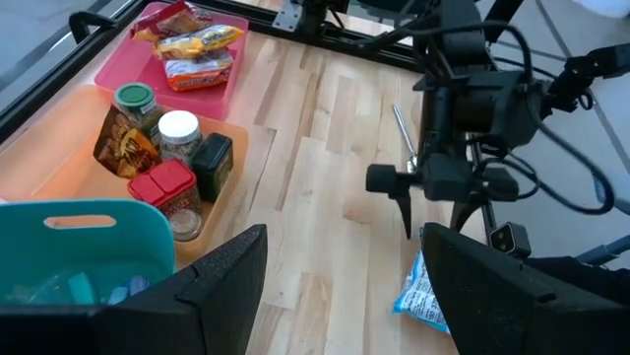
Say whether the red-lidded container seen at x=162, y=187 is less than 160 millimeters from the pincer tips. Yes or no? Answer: no
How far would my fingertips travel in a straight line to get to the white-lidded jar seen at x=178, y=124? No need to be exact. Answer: approx. 334 millimeters
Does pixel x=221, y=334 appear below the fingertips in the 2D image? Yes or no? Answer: yes
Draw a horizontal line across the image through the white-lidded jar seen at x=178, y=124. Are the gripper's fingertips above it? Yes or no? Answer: no
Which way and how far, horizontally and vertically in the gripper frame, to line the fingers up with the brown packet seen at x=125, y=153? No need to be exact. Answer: left by 240 millimeters / down by 43 millimeters
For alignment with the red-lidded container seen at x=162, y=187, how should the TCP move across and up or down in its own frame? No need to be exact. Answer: left by 185 millimeters / down by 74 millimeters
